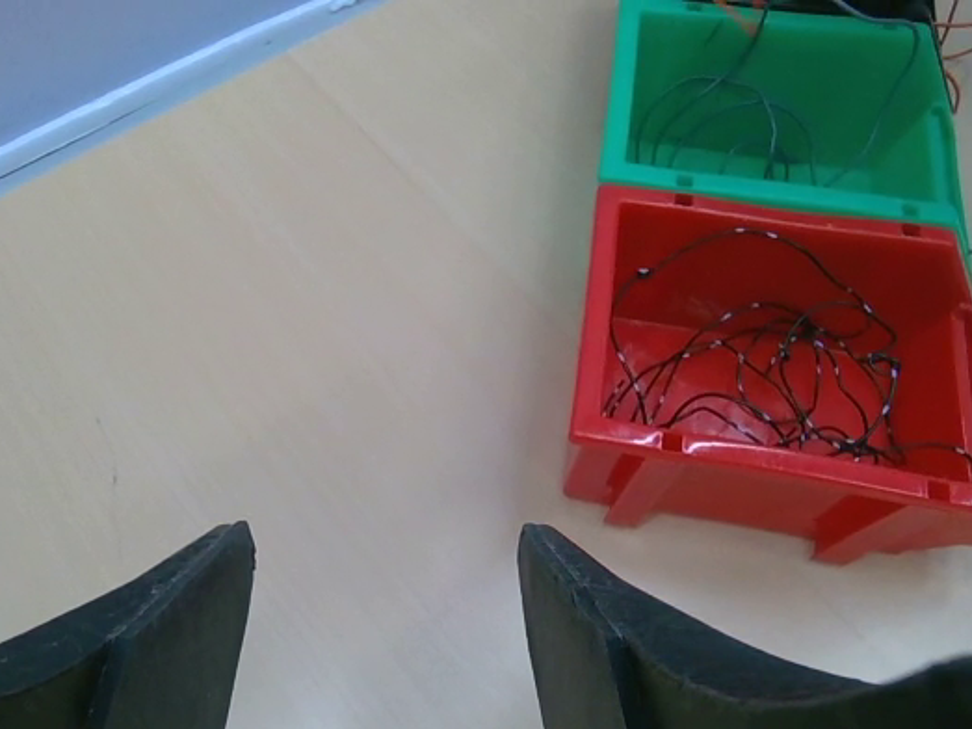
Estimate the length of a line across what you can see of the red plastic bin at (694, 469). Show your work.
Actual span ≈ 12.8 cm
Edges: (780, 530), (820, 216)
Apparent span = √((820 − 780)² + (530 − 216)²) = 317 px
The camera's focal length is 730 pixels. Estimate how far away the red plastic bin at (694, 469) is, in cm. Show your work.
Distance from the camera = focal length × actual span ÷ apparent span = 730 × 12.8 ÷ 317 = 29.5 cm
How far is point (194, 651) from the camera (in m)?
0.108
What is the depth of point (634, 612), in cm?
9.4
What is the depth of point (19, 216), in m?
0.401
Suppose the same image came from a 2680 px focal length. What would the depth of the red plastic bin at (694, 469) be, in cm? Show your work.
Distance from the camera = focal length × actual span ÷ apparent span = 2680 × 12.8 ÷ 317 = 108.2 cm
